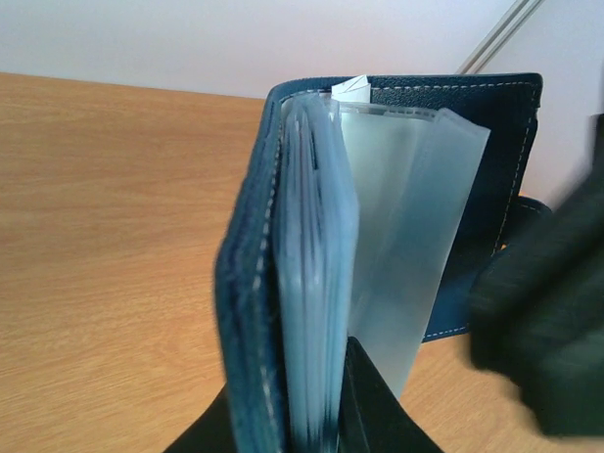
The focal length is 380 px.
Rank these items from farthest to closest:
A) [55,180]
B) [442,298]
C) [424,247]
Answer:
[55,180] → [442,298] → [424,247]

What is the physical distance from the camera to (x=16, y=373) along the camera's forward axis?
0.279 metres

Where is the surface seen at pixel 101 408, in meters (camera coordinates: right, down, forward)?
(-0.152, 0.138, 0.289)

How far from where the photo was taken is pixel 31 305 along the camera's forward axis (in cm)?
30.8

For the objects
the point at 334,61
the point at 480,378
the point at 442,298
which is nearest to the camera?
the point at 442,298

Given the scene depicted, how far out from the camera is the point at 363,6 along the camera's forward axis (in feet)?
1.859

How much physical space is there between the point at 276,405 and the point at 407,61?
2.496 ft

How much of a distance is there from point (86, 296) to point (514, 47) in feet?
2.723

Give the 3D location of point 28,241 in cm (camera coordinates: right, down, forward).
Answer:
(-24.1, 1.3, 33.6)

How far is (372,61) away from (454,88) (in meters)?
0.621

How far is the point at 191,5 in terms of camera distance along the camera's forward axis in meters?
0.458

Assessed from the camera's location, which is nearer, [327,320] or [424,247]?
[327,320]

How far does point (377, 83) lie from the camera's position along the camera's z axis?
0.327ft

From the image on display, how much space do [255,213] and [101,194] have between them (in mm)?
388

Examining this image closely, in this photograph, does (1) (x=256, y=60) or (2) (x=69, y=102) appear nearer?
(2) (x=69, y=102)

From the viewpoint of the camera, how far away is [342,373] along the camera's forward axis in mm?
71

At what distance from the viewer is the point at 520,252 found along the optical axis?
0.205 ft

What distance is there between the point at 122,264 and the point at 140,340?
0.251 ft

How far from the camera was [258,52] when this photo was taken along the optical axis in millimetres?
556

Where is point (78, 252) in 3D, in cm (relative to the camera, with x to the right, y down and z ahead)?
(-20.5, 2.4, 34.9)

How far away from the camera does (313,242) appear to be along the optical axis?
0.061 meters

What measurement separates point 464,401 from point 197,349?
12.60 inches

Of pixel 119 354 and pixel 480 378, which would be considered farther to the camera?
pixel 480 378
